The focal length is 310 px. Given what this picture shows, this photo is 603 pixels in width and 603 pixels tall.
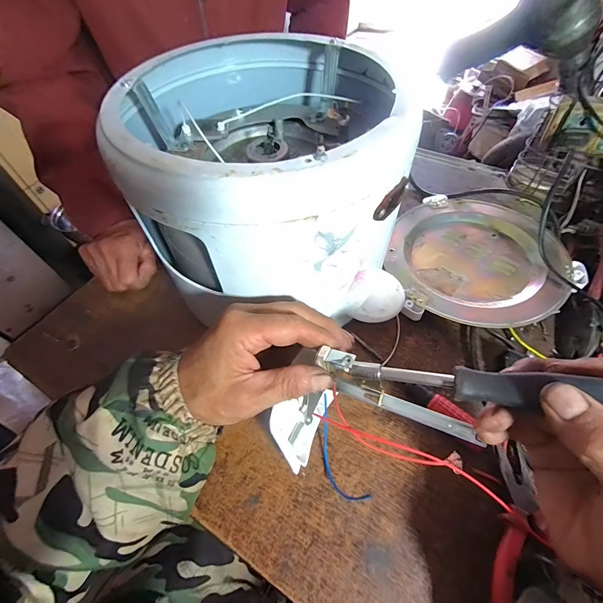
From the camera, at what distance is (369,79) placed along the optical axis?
12.81 inches

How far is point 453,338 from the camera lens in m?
0.349

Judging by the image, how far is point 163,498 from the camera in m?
0.229

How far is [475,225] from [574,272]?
0.124 meters

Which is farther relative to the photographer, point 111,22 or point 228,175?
point 111,22

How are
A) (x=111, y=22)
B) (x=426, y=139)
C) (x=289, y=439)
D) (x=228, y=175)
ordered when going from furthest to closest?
(x=426, y=139) → (x=111, y=22) → (x=289, y=439) → (x=228, y=175)

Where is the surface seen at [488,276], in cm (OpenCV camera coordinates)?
(22.5, -3.0, 37.7)

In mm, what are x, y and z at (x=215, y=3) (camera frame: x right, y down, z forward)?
(-121, -418, 440)

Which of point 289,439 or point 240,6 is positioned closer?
point 289,439

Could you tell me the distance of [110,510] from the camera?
22.7 cm

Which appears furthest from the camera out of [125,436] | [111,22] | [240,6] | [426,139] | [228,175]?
[426,139]

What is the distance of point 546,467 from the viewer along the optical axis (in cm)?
19.9

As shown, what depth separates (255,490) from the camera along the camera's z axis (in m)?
0.273

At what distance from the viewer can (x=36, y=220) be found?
1157 millimetres

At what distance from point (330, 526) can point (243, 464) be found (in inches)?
3.51

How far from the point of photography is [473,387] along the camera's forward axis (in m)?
0.183

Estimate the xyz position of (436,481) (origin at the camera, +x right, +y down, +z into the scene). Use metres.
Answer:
(0.117, 0.156, 0.271)

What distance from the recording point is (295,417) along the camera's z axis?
0.828ft

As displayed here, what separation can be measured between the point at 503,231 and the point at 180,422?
0.439 m

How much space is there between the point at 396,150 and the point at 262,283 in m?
0.141

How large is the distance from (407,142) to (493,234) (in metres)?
0.255

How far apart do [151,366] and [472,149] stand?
1.983 metres

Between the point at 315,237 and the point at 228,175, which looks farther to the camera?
the point at 315,237
